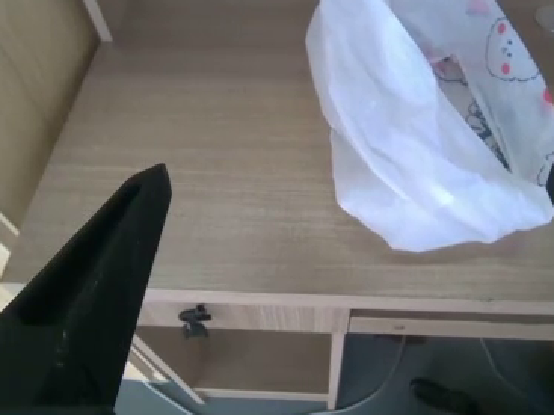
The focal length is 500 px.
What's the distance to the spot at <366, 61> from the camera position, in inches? 17.6 in
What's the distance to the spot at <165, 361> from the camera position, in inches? 31.6 in
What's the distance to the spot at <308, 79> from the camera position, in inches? 22.9 in
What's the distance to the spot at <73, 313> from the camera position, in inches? 3.3 in
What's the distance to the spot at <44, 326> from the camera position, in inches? 3.2 in
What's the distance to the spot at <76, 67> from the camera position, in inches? 23.8 in
